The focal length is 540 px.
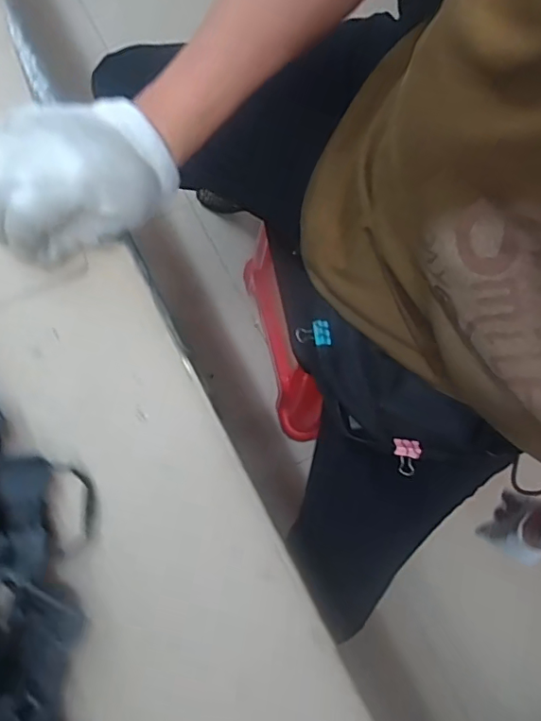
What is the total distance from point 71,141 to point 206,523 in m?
0.266

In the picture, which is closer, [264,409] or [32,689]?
[32,689]

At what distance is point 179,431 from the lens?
0.365 metres

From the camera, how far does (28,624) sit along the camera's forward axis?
0.304 metres

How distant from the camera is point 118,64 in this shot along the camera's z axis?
2.174 ft

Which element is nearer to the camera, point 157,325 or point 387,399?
point 157,325

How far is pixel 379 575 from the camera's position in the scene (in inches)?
21.18

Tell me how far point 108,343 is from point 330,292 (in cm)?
17.2

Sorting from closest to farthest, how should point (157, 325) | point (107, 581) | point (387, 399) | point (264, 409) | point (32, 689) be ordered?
point (32, 689), point (107, 581), point (157, 325), point (387, 399), point (264, 409)

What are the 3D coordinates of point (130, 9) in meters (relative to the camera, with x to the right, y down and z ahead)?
(-0.336, -0.840, 1.296)

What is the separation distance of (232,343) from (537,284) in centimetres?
88.0

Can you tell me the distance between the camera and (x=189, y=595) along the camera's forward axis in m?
0.336

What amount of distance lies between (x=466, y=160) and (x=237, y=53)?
0.649ft

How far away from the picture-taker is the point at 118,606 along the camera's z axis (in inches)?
13.01

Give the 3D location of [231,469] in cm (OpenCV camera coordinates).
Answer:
(-2.6, 7.2, 36.1)

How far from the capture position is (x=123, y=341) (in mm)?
375

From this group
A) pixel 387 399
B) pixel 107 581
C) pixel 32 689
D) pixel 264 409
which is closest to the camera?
pixel 32 689

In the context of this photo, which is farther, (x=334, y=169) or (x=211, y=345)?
(x=211, y=345)

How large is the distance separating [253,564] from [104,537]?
96 millimetres

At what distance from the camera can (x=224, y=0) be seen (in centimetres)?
34.8

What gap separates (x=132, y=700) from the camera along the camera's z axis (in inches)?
12.53

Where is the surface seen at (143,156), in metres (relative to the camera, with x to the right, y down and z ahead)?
(-0.090, -0.144, 0.383)

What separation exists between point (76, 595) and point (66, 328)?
0.173m
